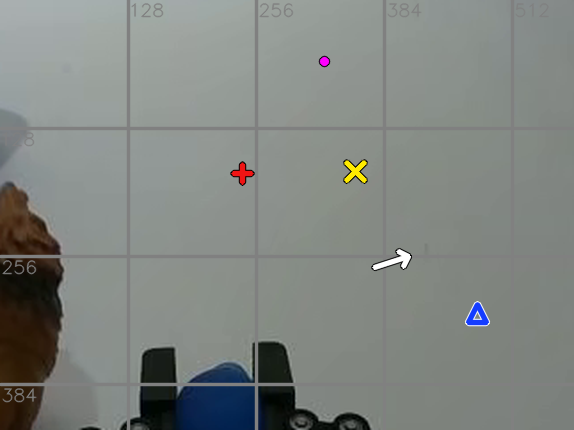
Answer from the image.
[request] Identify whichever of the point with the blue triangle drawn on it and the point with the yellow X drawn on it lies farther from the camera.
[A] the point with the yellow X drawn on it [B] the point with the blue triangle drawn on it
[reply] A
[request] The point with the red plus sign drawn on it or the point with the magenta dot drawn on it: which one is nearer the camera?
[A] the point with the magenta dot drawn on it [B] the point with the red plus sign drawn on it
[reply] B
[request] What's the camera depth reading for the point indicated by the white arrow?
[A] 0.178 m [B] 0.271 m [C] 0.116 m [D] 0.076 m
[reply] B
